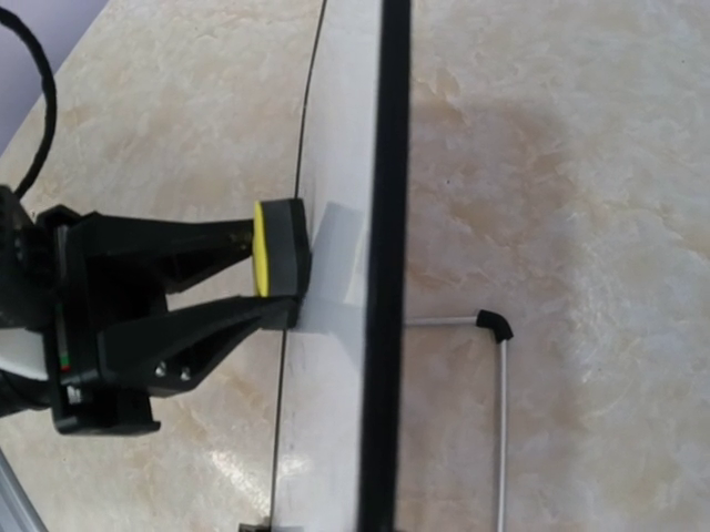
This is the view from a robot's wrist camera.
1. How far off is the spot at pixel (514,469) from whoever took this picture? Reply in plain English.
It's 12.5 inches away.
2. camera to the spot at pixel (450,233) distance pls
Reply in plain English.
It's roughly 14.7 inches from the lens.
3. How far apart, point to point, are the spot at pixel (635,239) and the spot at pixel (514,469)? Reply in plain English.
That's roughly 6.2 inches.
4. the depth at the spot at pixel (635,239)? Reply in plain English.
Close to 12.8 inches.
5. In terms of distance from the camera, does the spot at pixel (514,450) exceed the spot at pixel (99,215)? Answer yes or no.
Yes.
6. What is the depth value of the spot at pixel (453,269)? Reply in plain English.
Approximately 14.4 inches.
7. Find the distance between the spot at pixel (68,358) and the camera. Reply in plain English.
8.5 inches or so.
